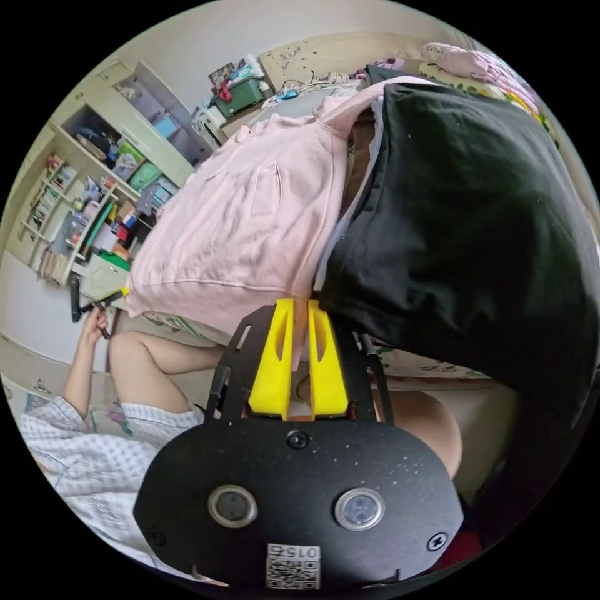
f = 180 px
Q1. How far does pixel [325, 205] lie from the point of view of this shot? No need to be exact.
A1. Roughly 21 centimetres.

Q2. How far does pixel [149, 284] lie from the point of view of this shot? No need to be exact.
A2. Roughly 34 centimetres.

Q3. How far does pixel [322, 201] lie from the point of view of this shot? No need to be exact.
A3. Roughly 21 centimetres.

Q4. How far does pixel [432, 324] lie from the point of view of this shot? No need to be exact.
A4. Roughly 10 centimetres.

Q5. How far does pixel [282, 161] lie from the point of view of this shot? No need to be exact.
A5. Roughly 27 centimetres.

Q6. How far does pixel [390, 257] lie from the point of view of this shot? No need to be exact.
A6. Roughly 12 centimetres.

